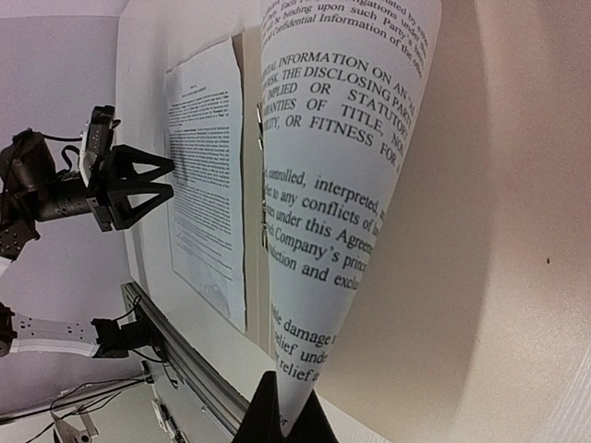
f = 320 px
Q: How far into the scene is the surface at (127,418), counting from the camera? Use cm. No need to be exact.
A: 83 centimetres
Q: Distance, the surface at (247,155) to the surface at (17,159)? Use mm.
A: 277 millimetres
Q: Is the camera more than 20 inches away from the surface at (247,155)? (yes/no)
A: no
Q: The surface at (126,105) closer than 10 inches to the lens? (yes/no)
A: no
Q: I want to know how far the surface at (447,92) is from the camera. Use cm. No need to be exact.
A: 13 centimetres
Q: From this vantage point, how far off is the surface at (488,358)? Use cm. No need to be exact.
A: 14 centimetres
